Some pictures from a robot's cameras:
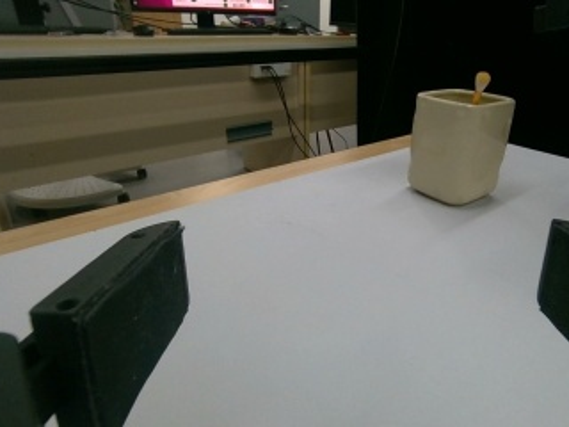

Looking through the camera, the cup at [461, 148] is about 364 mm away.
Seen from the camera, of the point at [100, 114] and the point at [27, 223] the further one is the point at [27, 223].
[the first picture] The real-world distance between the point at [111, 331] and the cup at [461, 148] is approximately 368 mm.
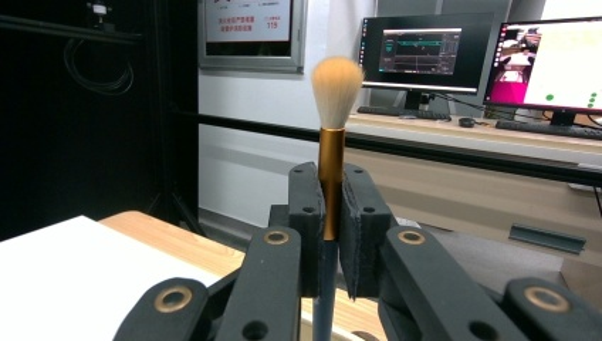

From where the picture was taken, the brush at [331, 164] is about 96 mm away.
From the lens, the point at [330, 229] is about 102 mm away.
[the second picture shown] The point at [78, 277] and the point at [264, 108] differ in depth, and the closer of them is the point at [78, 277].
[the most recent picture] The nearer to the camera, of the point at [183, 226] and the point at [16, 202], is the point at [16, 202].
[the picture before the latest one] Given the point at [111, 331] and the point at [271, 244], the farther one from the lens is the point at [271, 244].
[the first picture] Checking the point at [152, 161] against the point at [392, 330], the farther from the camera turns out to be the point at [152, 161].
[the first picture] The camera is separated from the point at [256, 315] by 259 mm.
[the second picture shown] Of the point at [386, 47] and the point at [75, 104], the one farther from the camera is the point at [386, 47].
